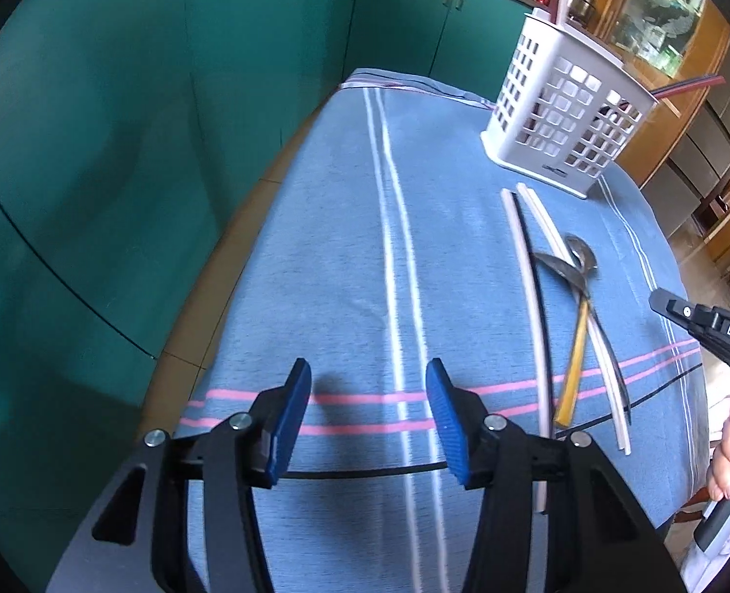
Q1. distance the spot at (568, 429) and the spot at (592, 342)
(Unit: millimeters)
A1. About 72 millimeters.

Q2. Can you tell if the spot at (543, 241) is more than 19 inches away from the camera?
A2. No

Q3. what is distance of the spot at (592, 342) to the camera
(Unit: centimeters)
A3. 17.3 centimeters from the camera.

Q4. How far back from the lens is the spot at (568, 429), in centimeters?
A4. Maybe 14.1 centimeters.

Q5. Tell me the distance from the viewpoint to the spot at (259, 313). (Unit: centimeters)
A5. About 14.9 centimeters.

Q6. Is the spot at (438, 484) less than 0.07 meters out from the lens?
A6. No

